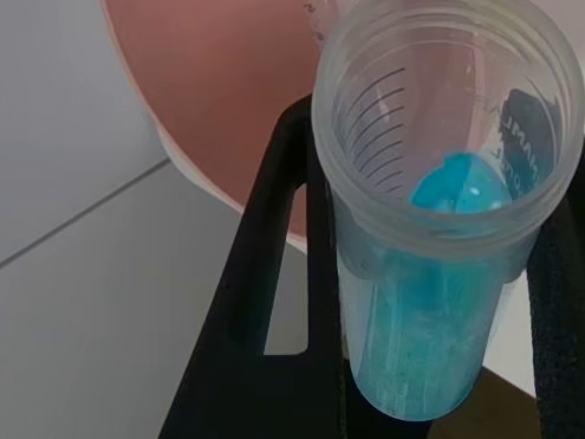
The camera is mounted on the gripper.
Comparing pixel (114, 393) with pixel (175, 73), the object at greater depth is pixel (114, 393).
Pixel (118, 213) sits 0.440 metres from the camera.
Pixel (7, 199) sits 0.369 metres from the camera.
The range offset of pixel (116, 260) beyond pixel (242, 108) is 0.169 metres.
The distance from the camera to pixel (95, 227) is 0.430 metres.
